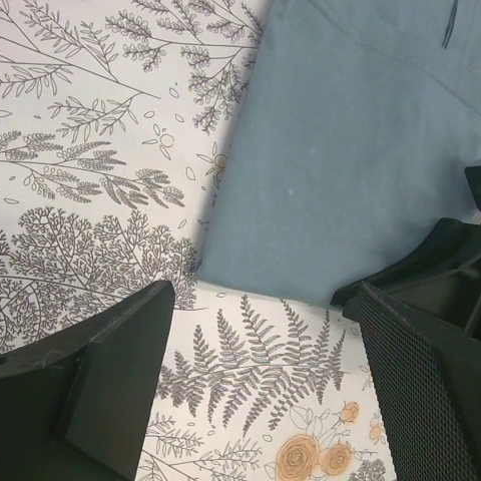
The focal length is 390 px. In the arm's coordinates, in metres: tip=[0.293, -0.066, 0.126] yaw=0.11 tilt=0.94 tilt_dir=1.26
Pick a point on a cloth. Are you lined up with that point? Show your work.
Cloth: at (366, 117)
Spot straight below the gripper: (177, 265)
Error right in the picture ≈ 0.144 m
Error up in the picture ≈ 0.109 m
Picture right, in the arm's axes = (cos(yaw), sin(yaw)) = (cos(0.11), sin(0.11)) = (0.994, 0.110)
Picture up, in the arm's axes = (-sin(yaw), cos(yaw)) = (-0.110, 0.994)
Move = error right × picture right + error up × picture up = 0.144 × (0.994, 0.110) + 0.109 × (-0.110, 0.994) = (0.131, 0.124) m
Target = tip + move = (0.293, -0.066) + (0.131, 0.124) = (0.424, 0.058) m
Distance to move = √(0.131² + 0.124²) = 0.180 m
Lined up (within 0.02 m)? 0.180 ≥ 0.02, so no
